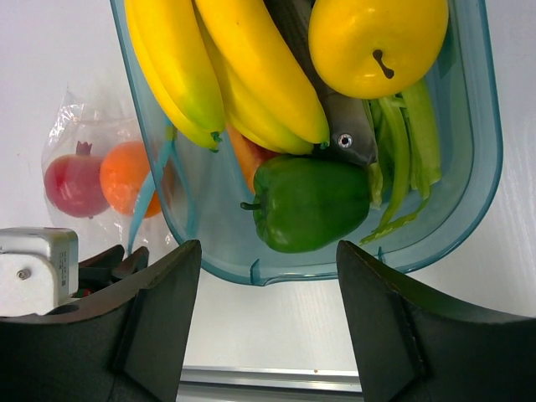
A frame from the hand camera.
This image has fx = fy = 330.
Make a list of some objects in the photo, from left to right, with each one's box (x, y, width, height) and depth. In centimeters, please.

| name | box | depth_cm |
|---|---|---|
| clear plastic bag | [42, 90, 135, 166] | 43.1 |
| red pomegranate | [44, 142, 65, 76] | 34.9 |
| orange fruit | [100, 141, 62, 77] | 33.1 |
| blue plastic bin | [111, 0, 391, 286] | 30.7 |
| yellow banana | [125, 0, 100, 133] | 18.5 |
| yellow banana | [126, 0, 92, 150] | 23.5 |
| yellow banana | [195, 0, 134, 143] | 18.4 |
| yellow banana | [198, 18, 115, 137] | 22.7 |
| orange carrot | [226, 124, 53, 69] | 30.3 |
| green bell pepper | [240, 155, 130, 98] | 23.1 |
| yellow apple | [308, 0, 141, 99] | 18.5 |

